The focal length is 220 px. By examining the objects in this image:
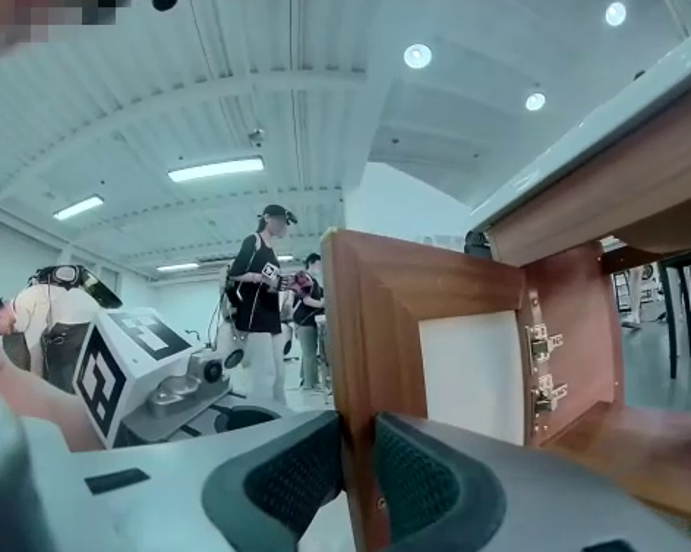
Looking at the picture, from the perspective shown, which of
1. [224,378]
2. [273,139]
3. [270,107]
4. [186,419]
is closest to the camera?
[186,419]

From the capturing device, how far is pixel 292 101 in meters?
2.029

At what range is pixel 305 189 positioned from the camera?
142.39 inches

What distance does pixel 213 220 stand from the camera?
13.479 ft

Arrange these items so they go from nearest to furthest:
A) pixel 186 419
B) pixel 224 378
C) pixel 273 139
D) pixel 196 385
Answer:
pixel 186 419 → pixel 196 385 → pixel 224 378 → pixel 273 139

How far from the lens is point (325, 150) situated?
2.791m

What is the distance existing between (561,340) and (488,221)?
0.212 meters

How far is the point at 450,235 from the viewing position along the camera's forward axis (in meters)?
4.036

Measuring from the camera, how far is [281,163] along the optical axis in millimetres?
2934

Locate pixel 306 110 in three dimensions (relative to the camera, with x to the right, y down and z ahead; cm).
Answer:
(-43.0, -180.7, 216.2)

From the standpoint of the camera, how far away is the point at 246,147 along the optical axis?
2.545 meters

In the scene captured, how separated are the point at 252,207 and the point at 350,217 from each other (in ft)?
5.967

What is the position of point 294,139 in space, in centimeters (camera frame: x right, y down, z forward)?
(-62.7, -169.0, 255.5)

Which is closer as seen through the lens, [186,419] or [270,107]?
[186,419]

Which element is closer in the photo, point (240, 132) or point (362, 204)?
point (240, 132)

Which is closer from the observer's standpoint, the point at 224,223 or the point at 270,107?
the point at 270,107

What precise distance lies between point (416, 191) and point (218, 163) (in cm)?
348.9

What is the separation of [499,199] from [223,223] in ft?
16.336

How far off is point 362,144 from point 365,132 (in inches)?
7.18

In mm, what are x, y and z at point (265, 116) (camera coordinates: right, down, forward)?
(-879, -1770, 2158)

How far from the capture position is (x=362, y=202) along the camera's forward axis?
3368 mm

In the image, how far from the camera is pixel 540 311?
24.9 centimetres
